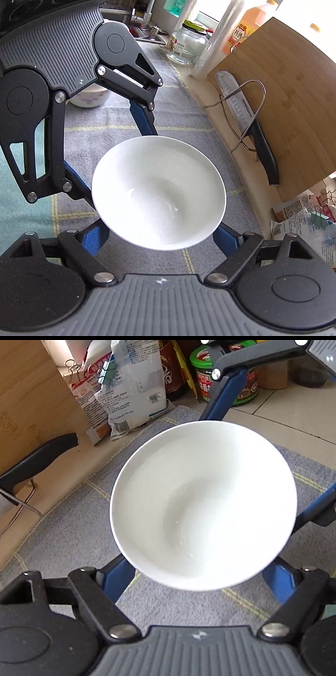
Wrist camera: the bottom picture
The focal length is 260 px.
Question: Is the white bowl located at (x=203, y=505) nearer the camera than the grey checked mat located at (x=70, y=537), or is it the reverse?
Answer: white bowl

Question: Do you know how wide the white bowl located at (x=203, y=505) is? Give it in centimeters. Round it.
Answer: 11

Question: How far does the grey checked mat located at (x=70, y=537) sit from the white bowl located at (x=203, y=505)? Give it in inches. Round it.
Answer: 8

